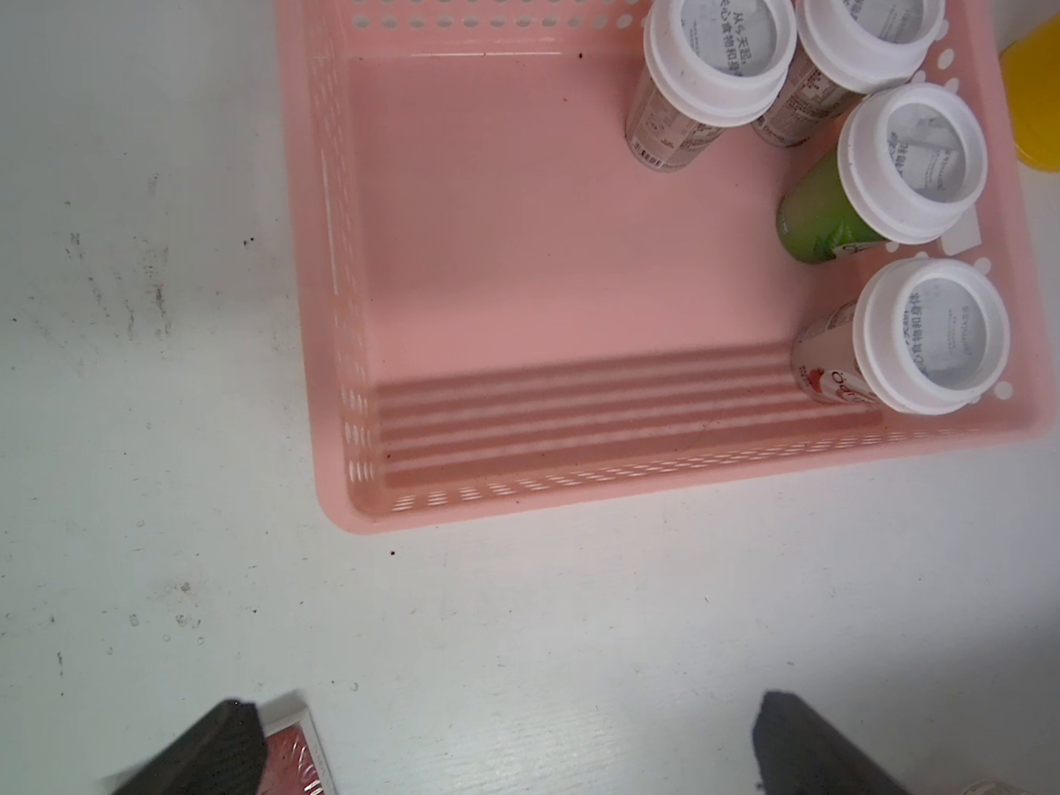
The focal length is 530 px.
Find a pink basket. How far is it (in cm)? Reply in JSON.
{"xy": [555, 304], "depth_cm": 30.3}
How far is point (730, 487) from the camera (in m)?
0.31
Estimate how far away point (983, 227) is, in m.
0.26
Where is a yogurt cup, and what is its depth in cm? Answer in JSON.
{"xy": [908, 350], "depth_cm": 24.6}
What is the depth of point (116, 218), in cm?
27.6
